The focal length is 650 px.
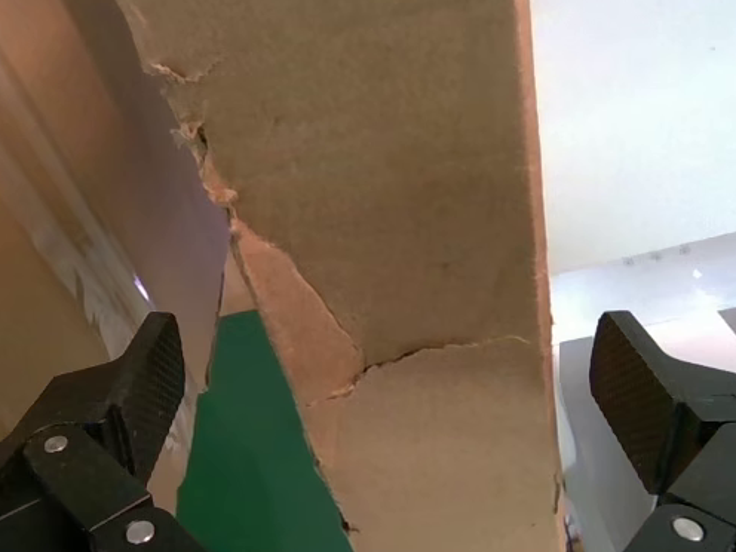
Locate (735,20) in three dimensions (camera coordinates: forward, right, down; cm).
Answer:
(37.7, 20.6, -14.4)

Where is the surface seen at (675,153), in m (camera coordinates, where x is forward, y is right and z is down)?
(0.427, 0.198, -0.079)

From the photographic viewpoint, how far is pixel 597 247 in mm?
470

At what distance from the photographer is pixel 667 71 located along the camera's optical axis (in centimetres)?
39.3

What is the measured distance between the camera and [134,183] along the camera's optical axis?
34.7 cm

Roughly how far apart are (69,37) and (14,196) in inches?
4.31

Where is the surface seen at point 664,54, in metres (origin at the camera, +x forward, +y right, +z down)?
(0.386, 0.171, -0.129)

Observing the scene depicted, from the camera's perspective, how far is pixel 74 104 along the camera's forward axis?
30.2 centimetres

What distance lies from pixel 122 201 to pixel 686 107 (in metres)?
0.34

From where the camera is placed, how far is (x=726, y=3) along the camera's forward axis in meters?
0.37

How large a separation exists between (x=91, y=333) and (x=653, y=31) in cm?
34.2

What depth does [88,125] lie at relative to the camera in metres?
0.31

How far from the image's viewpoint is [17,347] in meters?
0.22

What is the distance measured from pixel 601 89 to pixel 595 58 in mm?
21

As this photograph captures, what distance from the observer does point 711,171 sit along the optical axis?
17.22 inches

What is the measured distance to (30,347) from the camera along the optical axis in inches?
9.06

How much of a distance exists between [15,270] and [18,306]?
0.01 m
